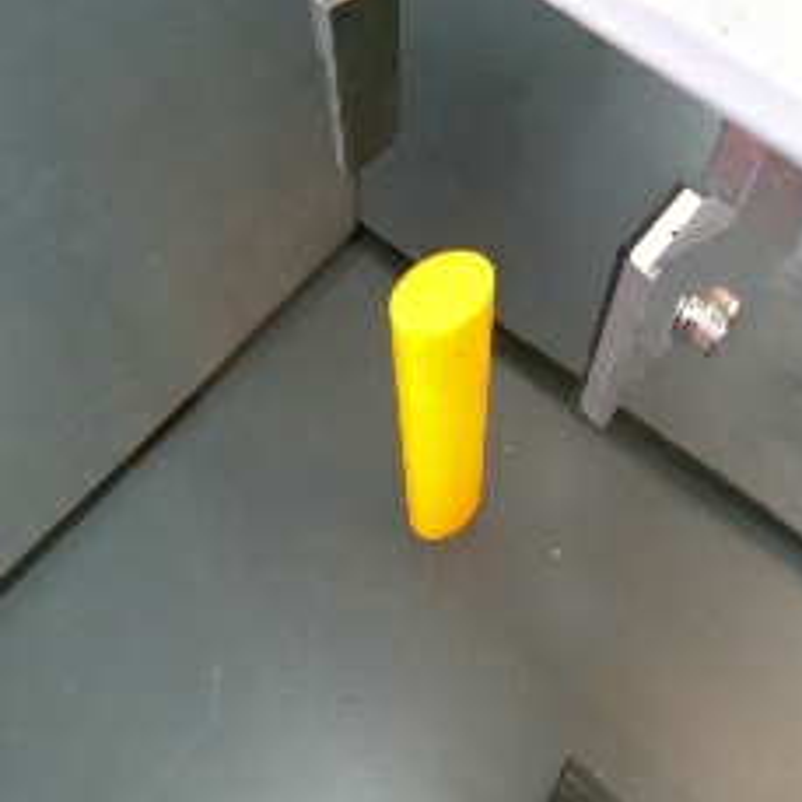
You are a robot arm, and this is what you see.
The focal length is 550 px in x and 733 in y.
**Question:** How wide is the peg where the fingers would close on it (inches)? Just the number.
**Answer:** 1.3

**Question:** real length of the peg (inches)? Just the number.
**Answer:** 3.9

